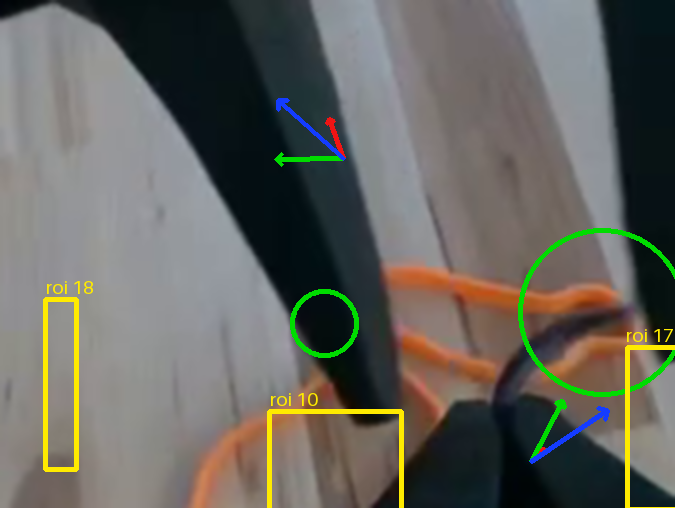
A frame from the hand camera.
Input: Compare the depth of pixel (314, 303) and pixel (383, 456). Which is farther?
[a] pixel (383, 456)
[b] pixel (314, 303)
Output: [a] pixel (383, 456)
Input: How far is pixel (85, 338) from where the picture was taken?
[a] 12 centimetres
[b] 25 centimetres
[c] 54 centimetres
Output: [b] 25 centimetres
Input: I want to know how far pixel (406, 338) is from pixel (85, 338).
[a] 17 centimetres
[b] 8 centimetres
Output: [b] 8 centimetres
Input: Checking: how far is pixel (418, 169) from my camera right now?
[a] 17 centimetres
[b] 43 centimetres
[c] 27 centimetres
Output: [c] 27 centimetres
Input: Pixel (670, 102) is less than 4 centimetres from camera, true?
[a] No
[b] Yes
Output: [a] No
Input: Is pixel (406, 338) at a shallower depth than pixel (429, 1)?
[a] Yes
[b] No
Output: [a] Yes
